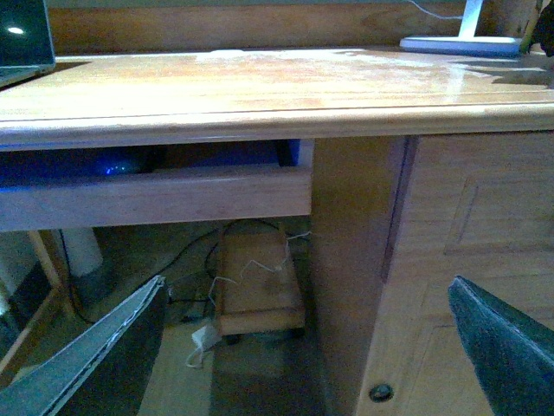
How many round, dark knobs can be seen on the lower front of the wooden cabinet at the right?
There is one round, dark knob.
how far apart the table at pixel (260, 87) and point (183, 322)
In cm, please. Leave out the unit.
83.1
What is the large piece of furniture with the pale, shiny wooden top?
A wooden desk
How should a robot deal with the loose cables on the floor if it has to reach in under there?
Move slowly around the cables and avoid snagging or pulling them, since they may be plugged in.
